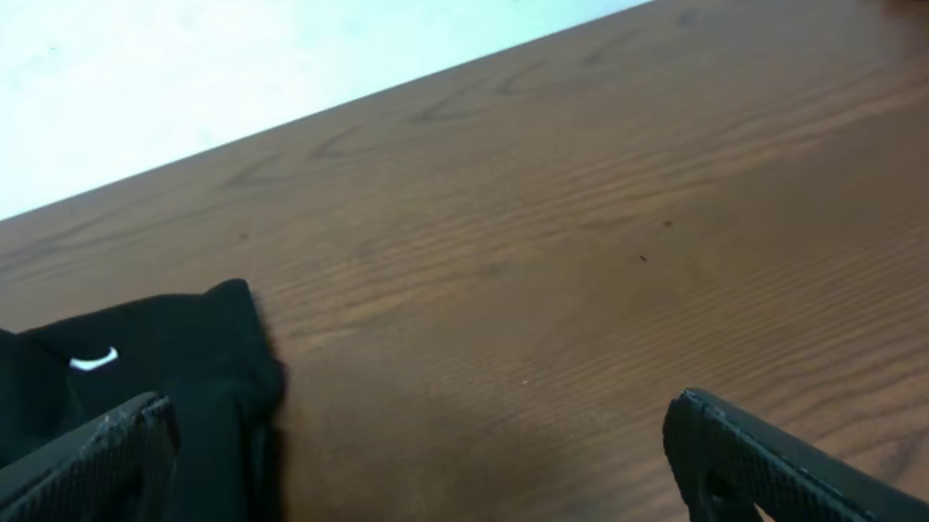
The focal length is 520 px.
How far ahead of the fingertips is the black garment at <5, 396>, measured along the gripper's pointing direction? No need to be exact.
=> roughly 5 in
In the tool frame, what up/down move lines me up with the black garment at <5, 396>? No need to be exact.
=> down 5 in
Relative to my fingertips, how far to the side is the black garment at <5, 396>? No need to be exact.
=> left 8 in
